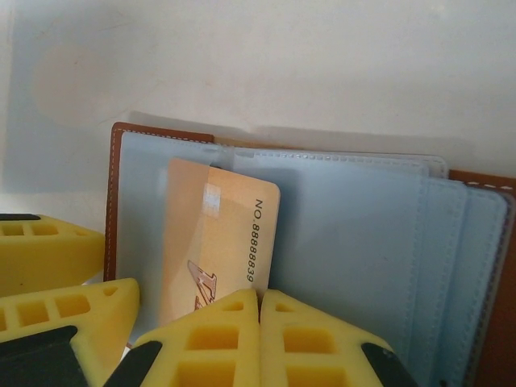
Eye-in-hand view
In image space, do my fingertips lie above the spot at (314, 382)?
Yes.
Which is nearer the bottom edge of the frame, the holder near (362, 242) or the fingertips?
The fingertips.
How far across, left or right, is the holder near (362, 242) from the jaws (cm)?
3 cm to the right.
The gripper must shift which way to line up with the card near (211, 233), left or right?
Left.
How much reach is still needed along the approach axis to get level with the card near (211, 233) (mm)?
21 mm.
